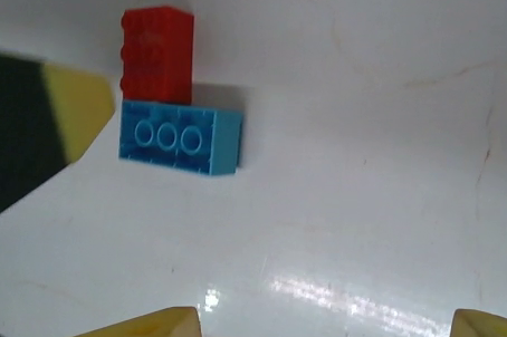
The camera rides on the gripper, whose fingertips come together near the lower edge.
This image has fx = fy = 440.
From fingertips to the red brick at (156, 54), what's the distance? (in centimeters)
~17.9 cm
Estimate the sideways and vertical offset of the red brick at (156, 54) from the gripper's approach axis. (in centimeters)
left by 8.5 cm / up by 2.7 cm
